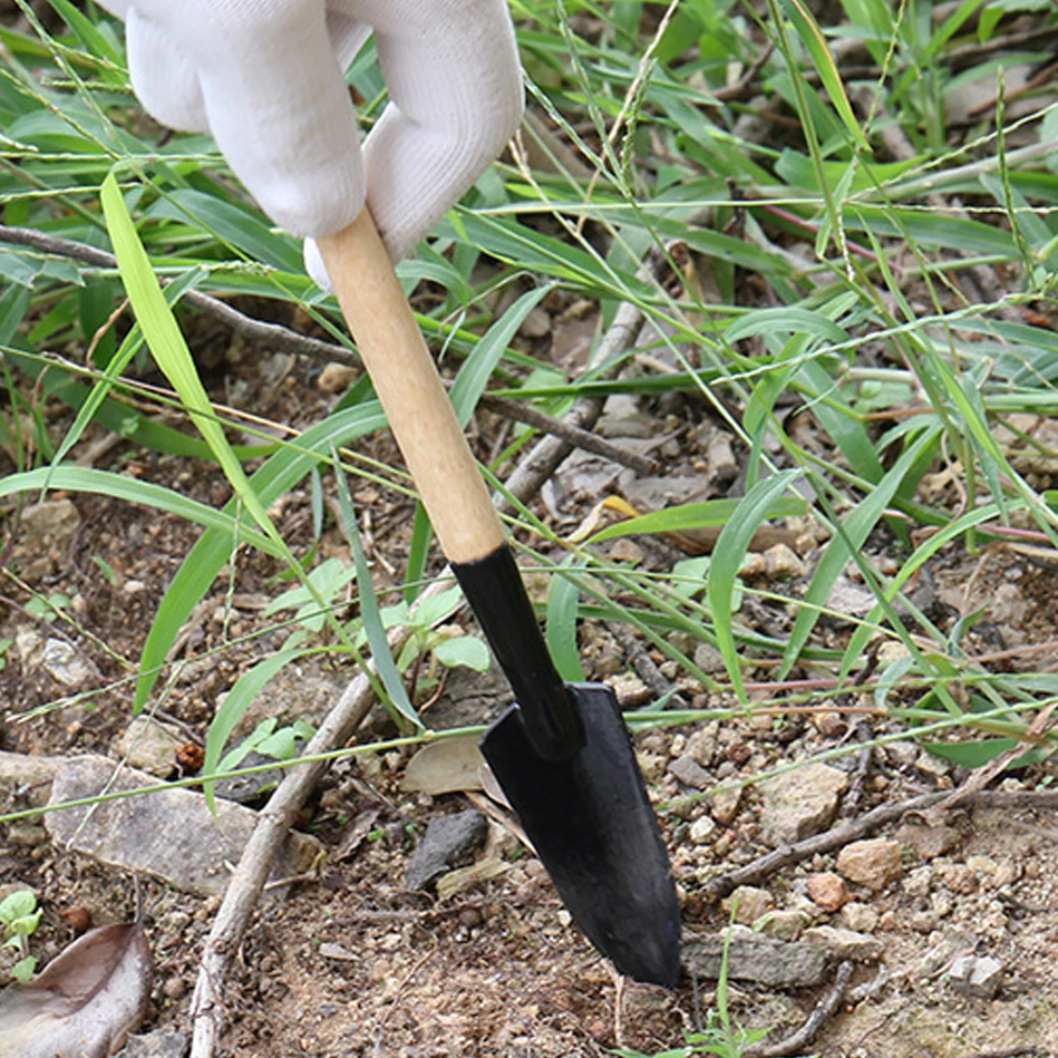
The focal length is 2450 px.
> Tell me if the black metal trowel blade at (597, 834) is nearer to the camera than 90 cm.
Yes.
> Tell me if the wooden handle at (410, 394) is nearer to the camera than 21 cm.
No.
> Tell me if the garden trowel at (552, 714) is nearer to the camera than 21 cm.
No.
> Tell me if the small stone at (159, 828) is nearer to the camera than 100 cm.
Yes.
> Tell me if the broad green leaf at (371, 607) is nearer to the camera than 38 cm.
No.
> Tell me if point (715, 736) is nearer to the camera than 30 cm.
No.
